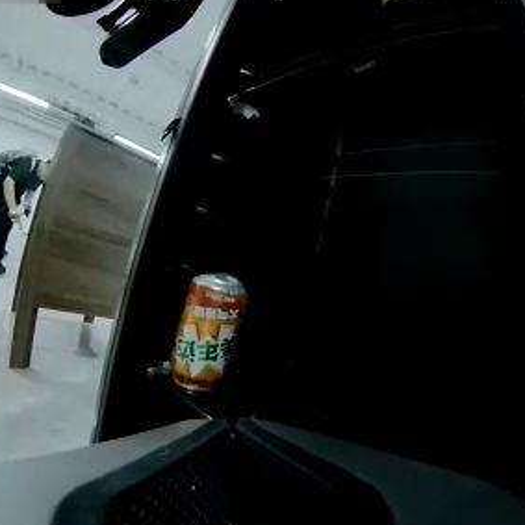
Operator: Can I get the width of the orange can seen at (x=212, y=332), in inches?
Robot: 2 inches
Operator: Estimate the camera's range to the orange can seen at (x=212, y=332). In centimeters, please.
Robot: 26 centimeters
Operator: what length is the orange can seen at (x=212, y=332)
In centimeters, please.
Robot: 12 centimeters
